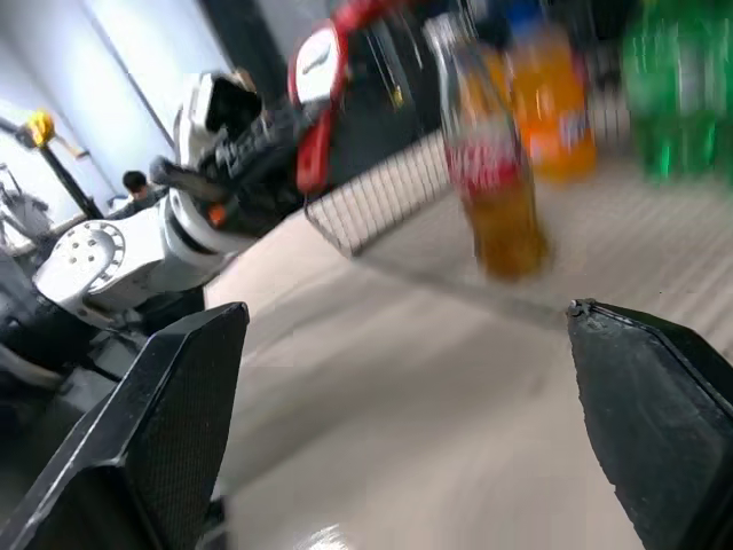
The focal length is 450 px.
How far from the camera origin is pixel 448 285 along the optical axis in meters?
0.382

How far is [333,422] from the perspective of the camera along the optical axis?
0.292 meters

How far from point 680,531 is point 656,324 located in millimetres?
30

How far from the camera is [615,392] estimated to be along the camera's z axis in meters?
0.080

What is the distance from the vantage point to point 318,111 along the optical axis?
24.7cm

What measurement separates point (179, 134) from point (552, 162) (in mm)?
315

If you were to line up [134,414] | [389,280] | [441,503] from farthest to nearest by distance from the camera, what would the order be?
[389,280] → [441,503] → [134,414]

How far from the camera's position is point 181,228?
29.6cm

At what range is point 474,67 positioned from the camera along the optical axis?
0.287 meters

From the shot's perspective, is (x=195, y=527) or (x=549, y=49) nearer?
(x=195, y=527)

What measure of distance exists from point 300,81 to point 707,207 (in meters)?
0.307

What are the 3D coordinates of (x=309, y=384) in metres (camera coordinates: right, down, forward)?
(-0.038, 0.083, 0.335)

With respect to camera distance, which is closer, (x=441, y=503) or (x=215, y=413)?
(x=215, y=413)

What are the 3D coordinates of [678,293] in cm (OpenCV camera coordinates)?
(18.8, 1.3, 26.5)

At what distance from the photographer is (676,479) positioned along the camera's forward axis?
63 mm

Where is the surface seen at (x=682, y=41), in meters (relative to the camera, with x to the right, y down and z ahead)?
(0.213, -0.153, 0.298)

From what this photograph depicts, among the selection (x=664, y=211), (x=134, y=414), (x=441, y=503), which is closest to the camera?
(x=134, y=414)

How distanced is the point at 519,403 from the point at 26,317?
0.313 metres

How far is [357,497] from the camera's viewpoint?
0.767ft

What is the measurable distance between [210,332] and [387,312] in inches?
12.13

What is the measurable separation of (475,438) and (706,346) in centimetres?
18.2

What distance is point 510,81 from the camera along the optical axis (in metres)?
0.403

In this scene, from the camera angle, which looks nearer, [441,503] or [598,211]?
[441,503]
